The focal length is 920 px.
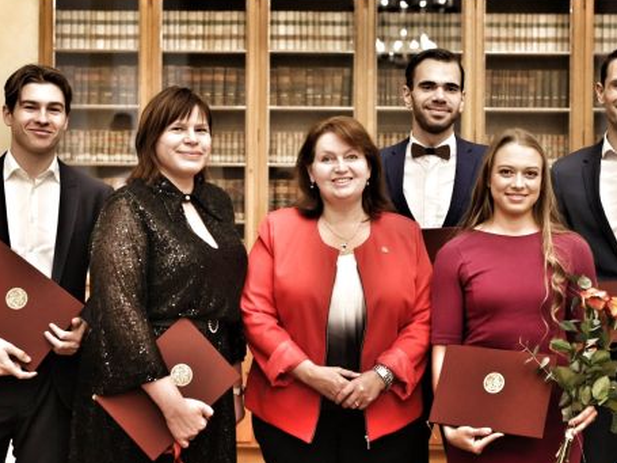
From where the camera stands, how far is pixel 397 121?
480cm

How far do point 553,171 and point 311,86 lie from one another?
81.3 inches

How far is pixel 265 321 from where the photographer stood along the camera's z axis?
2464mm

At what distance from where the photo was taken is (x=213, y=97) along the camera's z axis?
4825 mm

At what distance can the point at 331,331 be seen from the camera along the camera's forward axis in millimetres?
2480

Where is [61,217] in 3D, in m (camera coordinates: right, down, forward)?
(-0.72, -0.04, 2.69)

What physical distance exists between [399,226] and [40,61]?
2806mm

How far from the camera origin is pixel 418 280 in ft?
8.44

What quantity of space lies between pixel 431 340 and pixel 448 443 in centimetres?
27

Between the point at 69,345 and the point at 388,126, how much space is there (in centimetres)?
265

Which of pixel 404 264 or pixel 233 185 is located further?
pixel 233 185

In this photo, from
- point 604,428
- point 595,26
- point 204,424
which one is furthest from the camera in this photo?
point 595,26

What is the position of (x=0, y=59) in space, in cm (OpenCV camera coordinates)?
(-157, -88, 471)

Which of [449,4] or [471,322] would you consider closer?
[471,322]

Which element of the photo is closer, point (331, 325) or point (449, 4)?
point (331, 325)

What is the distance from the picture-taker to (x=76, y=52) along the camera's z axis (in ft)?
15.8

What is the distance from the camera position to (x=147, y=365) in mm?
2258

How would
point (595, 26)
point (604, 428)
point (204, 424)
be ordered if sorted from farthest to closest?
1. point (595, 26)
2. point (604, 428)
3. point (204, 424)

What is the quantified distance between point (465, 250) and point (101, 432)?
1.05 meters

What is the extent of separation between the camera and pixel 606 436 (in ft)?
9.55

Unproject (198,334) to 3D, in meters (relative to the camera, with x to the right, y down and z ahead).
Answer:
(-0.28, 0.26, 2.34)

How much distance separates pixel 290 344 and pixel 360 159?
54 cm

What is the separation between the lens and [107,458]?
2334 mm
